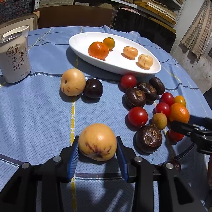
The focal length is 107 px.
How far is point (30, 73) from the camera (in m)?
0.18
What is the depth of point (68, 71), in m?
0.14
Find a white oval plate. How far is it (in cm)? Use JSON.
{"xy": [81, 40], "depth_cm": 26.4}
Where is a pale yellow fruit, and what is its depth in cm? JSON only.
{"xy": [98, 141], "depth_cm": 9.4}
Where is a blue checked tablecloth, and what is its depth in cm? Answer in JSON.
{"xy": [12, 120], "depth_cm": 12.0}
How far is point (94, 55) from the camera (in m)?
0.20
